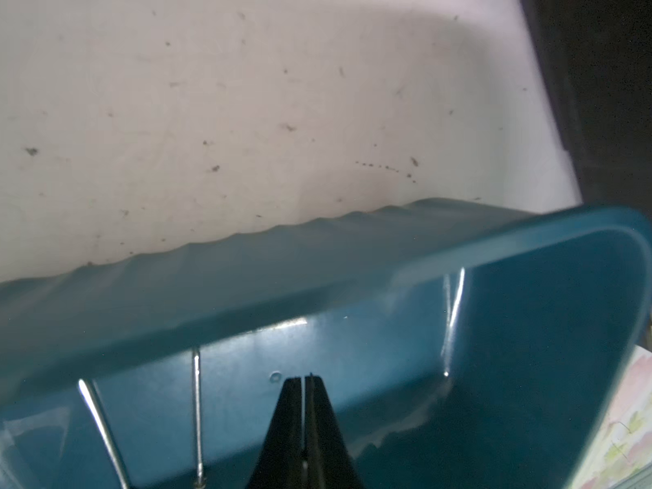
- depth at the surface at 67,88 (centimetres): 6.7
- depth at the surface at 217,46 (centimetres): 7.8
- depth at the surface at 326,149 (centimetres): 10.2
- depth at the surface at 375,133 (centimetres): 10.8
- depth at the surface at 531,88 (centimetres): 13.4
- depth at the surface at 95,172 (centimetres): 7.5
